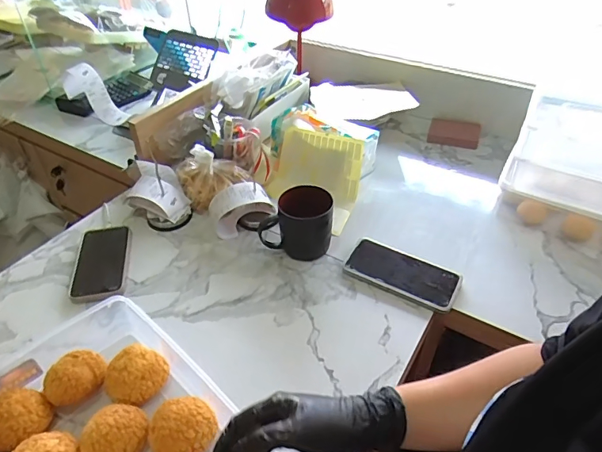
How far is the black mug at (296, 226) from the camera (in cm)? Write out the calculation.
Edges: (257, 228), (332, 228)
Physical size across the line of sight ≈ 11.8 cm
Size in the image = 332 − 257 = 75 px
Focal length ≈ 440 px
Depth = focal length × physical size ÷ size in the image = 440 × 11.8 ÷ 75 = 69.2 cm
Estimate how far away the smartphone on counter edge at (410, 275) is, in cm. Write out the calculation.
Edges: (351, 252), (456, 295)
Physical size across the line of sight ≈ 17.2 cm
Size in the image = √((456 − 351)² + (295 − 252)²) = 113 px
Depth = focal length × physical size ÷ size in the image = 440 × 17.2 ÷ 113 = 67.0 cm
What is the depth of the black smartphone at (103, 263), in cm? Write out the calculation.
Edges: (106, 227), (94, 301)
Physical size across the line of sight ≈ 11.8 cm
Size in the image = √((106 − 94)² + (301 − 227)²) = 75 px
Depth = focal length × physical size ÷ size in the image = 440 × 11.8 ÷ 75 = 69.2 cm
